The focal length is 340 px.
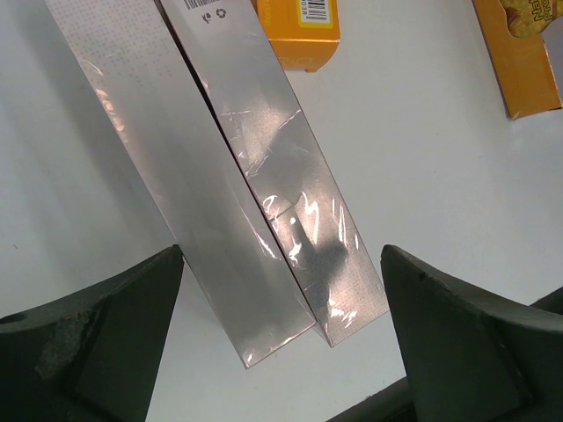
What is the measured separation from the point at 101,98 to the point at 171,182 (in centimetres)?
4.4

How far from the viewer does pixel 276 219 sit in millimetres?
163

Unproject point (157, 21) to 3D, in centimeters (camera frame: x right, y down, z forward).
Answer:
(-5.5, -8.3, 14.8)

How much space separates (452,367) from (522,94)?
10.23 inches

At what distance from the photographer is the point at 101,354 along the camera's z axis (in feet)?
0.280

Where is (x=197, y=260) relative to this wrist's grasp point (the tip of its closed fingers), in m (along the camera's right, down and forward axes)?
(-0.036, 0.003, 0.002)

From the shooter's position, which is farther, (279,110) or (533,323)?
(279,110)

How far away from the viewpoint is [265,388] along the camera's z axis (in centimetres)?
21.8

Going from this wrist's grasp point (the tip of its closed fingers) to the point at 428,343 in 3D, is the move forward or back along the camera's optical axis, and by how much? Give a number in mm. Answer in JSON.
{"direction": "back", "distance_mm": 48}

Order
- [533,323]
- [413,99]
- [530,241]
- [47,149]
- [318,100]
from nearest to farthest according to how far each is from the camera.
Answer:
[533,323] → [47,149] → [318,100] → [413,99] → [530,241]

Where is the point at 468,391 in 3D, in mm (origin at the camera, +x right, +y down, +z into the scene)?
(43, 42, 80)

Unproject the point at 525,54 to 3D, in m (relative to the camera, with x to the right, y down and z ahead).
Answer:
(0.177, -0.117, 0.250)

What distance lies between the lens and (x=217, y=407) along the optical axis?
0.688 ft

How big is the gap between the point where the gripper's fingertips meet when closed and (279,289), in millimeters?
22

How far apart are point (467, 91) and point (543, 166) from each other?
0.098 metres

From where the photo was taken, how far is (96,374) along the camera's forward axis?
0.272 feet

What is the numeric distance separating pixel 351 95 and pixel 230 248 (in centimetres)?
14.7

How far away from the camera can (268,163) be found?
16.2 centimetres

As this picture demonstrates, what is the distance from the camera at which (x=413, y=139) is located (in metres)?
0.253

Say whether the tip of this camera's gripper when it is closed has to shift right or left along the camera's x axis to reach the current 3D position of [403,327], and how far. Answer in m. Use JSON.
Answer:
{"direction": "right", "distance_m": 0.045}

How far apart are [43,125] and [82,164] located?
0.028 m

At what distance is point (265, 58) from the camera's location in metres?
0.163

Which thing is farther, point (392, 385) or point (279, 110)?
point (392, 385)

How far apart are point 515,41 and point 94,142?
29.7 centimetres

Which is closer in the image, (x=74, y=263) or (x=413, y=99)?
(x=74, y=263)

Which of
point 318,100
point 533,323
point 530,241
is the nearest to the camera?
point 533,323

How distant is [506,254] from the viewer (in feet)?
0.913
